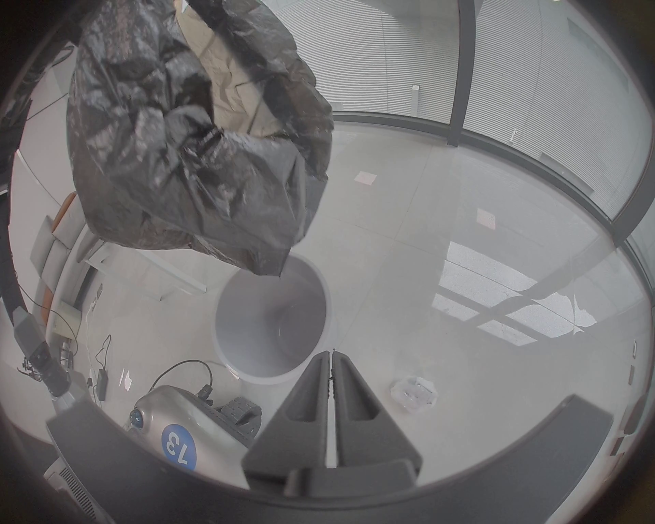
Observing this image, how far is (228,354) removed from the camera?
254mm

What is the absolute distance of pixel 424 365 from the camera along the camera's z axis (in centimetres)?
36.9

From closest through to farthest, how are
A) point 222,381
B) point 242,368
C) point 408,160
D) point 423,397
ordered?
point 242,368 → point 423,397 → point 222,381 → point 408,160

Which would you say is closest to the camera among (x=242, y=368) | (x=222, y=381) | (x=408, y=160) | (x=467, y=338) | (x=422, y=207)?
(x=242, y=368)

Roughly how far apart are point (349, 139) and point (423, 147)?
1.417ft

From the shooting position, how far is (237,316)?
33.5 cm

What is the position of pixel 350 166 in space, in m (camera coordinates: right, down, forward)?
(0.118, -0.465, 0.785)

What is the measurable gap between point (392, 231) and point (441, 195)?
29.2cm

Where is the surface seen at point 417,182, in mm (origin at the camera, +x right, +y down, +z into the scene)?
(388, -346, 661)

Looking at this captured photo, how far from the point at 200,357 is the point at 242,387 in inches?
7.97

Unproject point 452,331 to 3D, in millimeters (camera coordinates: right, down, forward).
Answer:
(335, 180, 390)

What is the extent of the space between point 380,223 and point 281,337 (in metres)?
0.481

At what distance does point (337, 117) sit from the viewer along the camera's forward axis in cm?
108.9

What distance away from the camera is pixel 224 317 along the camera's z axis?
300 millimetres

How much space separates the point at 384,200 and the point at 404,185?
0.127 meters

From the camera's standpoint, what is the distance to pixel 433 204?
1.930ft

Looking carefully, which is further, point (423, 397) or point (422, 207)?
point (422, 207)

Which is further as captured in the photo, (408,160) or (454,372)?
(408,160)

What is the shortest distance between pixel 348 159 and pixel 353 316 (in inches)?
30.11

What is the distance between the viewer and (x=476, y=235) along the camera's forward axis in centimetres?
49.4

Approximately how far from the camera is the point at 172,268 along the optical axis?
0.474 m

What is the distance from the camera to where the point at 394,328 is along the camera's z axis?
16.97 inches

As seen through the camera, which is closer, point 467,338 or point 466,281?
point 467,338
